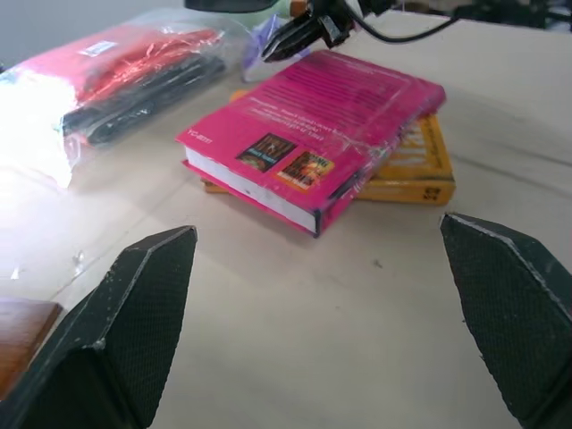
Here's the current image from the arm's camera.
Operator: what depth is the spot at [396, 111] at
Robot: ~32.2 cm
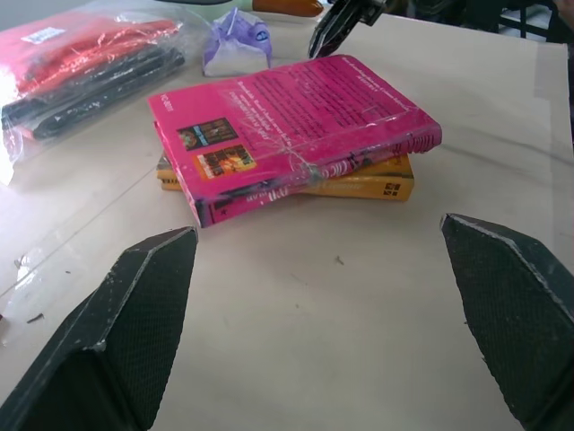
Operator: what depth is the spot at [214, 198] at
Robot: ~23.8 cm
